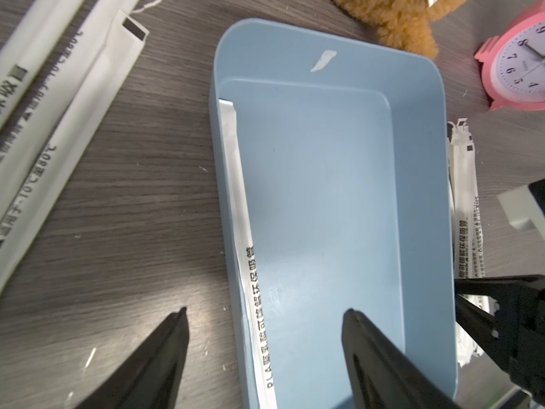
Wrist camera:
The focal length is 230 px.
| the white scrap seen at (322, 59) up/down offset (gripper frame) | up by 96 mm |
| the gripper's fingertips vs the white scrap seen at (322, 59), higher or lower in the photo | lower |
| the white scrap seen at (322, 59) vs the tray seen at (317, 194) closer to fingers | tray |
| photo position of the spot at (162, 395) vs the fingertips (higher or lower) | lower |
